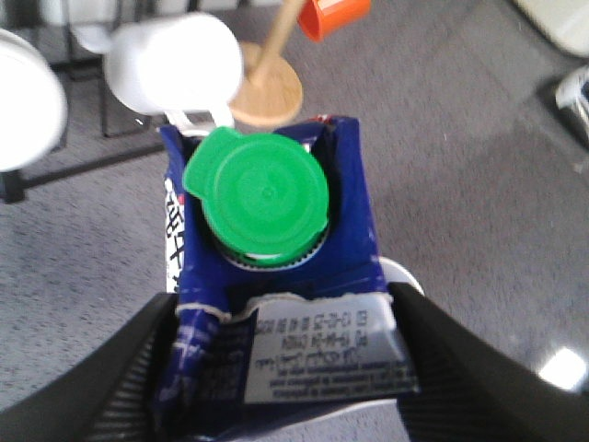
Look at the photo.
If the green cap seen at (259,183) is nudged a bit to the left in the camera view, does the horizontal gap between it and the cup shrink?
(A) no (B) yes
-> B
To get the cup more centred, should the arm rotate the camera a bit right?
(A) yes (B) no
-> B
